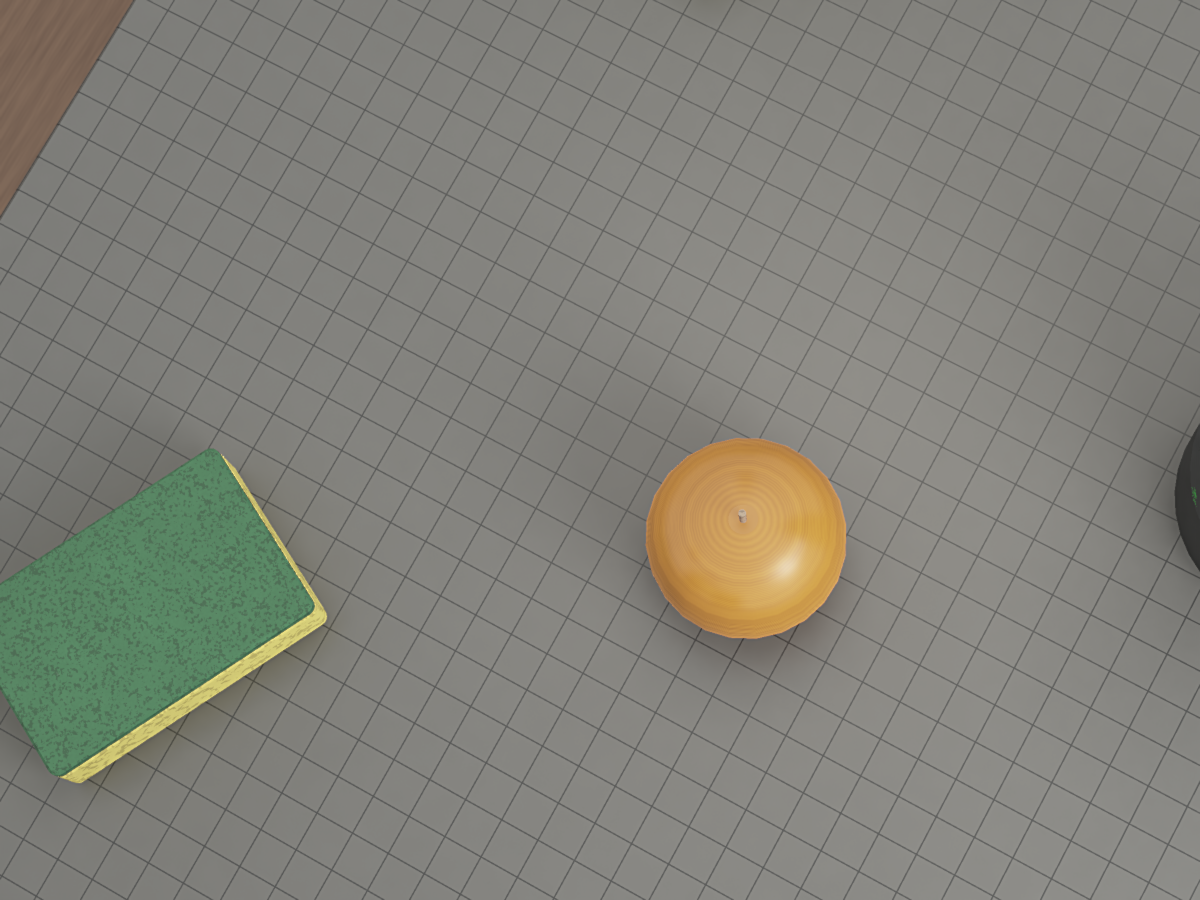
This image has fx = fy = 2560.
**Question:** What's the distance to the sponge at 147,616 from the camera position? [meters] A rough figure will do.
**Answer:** 0.88

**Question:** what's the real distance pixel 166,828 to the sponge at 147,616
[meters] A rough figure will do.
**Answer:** 0.08

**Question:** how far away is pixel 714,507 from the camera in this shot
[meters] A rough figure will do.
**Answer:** 0.84

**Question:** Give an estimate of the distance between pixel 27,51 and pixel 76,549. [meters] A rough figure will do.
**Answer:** 0.96

